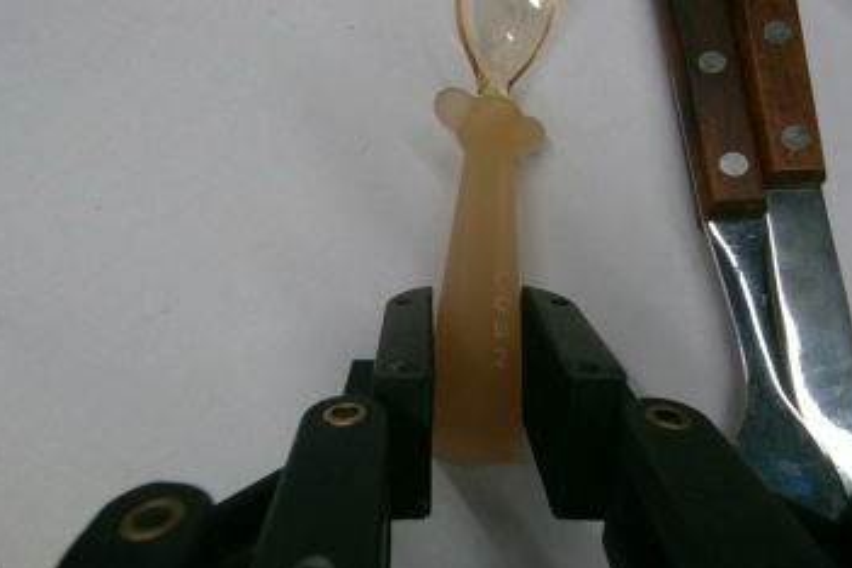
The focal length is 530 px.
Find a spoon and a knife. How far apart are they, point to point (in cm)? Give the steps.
Spoon: pixel (503, 25), depth ≈ 12.8 cm
Knife: pixel (734, 42), depth ≈ 12.3 cm
Gap across the image ≈ 5.4 cm
Depth gap = 12.8 - 12.3 = 0.5 cm
Total distance = sqrt(gap across the image^2 + depth gap^2) = sqrt(5.4^2 + 0.5^2) = 5.4 cm
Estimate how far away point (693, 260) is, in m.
0.115
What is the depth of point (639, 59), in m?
0.131
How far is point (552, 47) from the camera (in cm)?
13.3
